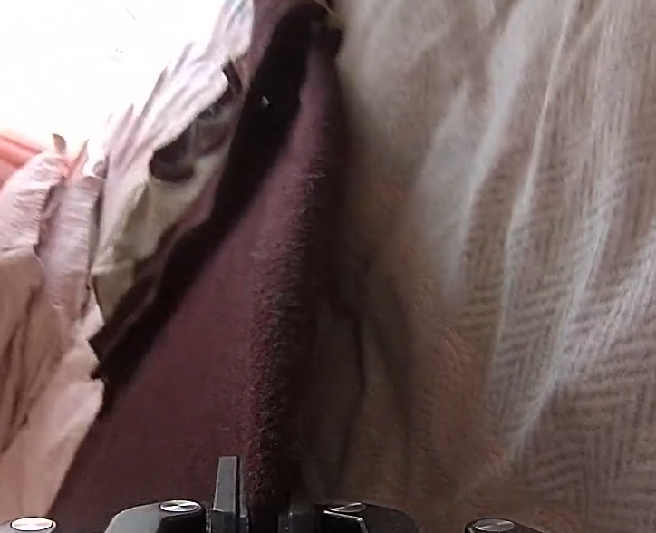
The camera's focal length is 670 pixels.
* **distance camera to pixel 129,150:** 1017mm.
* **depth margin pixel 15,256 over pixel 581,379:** 696mm.
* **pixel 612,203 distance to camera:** 179mm.
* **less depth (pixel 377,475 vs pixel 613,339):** Pixel 613,339.
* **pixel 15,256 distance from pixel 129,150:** 253mm.
